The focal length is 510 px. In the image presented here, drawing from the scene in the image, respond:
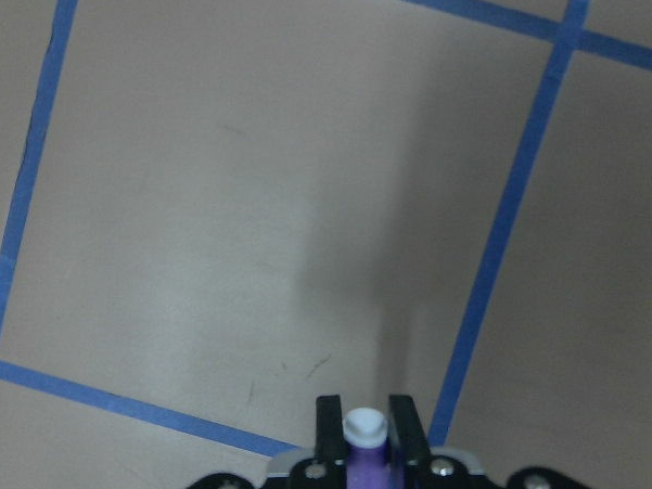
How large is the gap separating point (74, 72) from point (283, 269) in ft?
0.474

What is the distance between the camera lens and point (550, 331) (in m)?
0.262

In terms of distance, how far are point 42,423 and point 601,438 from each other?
0.305m

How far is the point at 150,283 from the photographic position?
0.270 metres

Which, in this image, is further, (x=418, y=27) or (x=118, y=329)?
(x=118, y=329)

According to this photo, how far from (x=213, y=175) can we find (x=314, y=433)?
148mm

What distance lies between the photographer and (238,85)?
0.829 feet

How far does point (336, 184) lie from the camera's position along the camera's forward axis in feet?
0.844

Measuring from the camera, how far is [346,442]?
0.467ft

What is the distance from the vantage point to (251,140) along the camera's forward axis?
0.256 metres

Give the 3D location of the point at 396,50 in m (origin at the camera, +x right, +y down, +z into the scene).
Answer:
(0.034, -0.095, 0.247)

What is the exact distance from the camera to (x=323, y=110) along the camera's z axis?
0.829 ft

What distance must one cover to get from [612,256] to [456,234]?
0.080 m

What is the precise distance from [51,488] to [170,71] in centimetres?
24.1

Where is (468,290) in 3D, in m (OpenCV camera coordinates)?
(0.073, 0.024, 0.261)

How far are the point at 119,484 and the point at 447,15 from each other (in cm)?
30.4

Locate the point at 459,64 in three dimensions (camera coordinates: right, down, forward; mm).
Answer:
(65, -88, 247)

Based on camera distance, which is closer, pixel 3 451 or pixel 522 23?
pixel 522 23

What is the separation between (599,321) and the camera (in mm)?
260

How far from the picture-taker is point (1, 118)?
0.852 feet

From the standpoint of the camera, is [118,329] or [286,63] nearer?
[286,63]
